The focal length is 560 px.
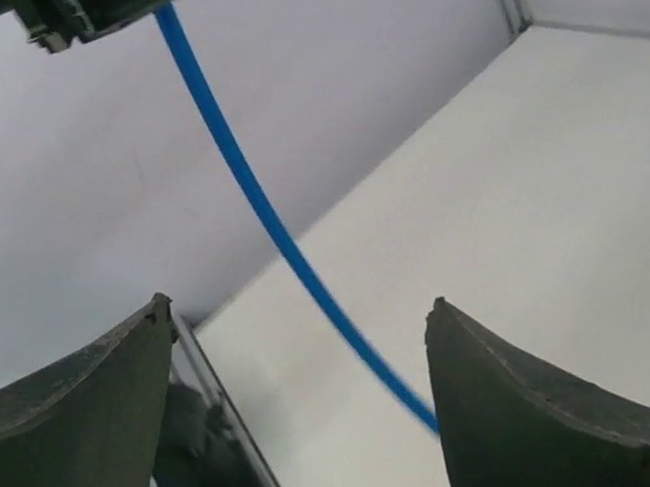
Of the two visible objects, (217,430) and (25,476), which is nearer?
(25,476)

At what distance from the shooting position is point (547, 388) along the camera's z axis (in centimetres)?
8.9

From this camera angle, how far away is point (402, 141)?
3.045 feet

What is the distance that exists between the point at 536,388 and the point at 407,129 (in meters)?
0.869

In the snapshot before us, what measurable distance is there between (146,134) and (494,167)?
0.447 metres

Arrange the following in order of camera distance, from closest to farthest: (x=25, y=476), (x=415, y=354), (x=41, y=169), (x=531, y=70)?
(x=25, y=476) < (x=415, y=354) < (x=41, y=169) < (x=531, y=70)

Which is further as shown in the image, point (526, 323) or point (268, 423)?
point (268, 423)

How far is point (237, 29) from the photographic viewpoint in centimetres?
72.7

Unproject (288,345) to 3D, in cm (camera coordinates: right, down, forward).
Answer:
(-4.6, 12.7, 69.3)

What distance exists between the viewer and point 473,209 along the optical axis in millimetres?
673

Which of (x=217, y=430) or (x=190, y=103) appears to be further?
(x=190, y=103)

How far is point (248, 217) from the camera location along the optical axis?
2.771ft

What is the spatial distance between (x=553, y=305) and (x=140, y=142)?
0.532 metres

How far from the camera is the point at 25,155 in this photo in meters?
0.660

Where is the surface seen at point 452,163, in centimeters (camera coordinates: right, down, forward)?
(16.9, -10.6, 74.7)

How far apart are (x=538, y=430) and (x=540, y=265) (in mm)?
527

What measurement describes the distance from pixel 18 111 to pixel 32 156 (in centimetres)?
5.6

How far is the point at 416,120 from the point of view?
36.53 inches

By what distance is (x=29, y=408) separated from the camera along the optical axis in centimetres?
7.7

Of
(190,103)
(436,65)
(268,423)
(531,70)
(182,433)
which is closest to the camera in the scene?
(182,433)

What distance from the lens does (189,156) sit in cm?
76.2

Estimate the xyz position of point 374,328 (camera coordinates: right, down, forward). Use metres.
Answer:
(0.055, 0.098, 0.639)
